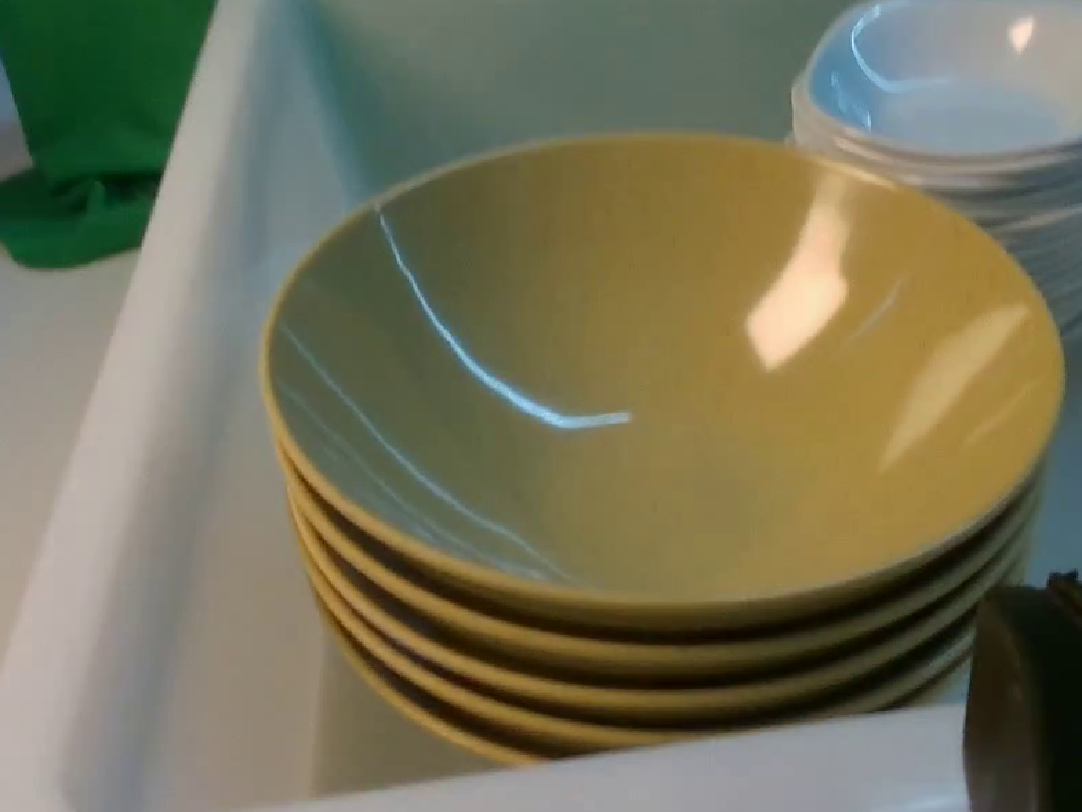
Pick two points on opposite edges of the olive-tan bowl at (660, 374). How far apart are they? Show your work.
True size ≈ 21.5 cm
Opposite edges: (262, 382), (1063, 382)
Size in the image = 1063 - 262 = 801 px
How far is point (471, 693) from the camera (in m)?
0.31
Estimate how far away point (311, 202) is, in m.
0.58
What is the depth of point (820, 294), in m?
0.43
